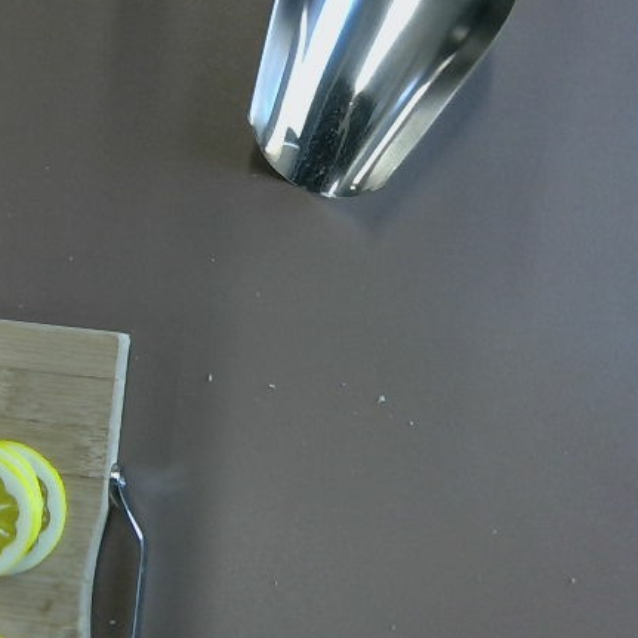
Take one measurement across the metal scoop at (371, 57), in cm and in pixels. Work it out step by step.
Actual size ≈ 8.7 cm
Opposite edges: (268, 33), (463, 80)
Apparent size = √((463 - 268)² + (80 - 33)²) = 201 px
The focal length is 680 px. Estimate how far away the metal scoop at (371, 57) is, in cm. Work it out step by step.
Depth = focal length × actual size / apparent size = 680 × 8.7 / 201 = 29.4 cm
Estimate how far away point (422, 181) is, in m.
0.32
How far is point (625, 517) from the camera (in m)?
0.32
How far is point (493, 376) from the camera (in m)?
0.32
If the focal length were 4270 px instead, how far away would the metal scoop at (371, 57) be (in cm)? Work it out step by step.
Depth = focal length × actual size / apparent size = 4270 × 8.7 / 201 = 184.8 cm
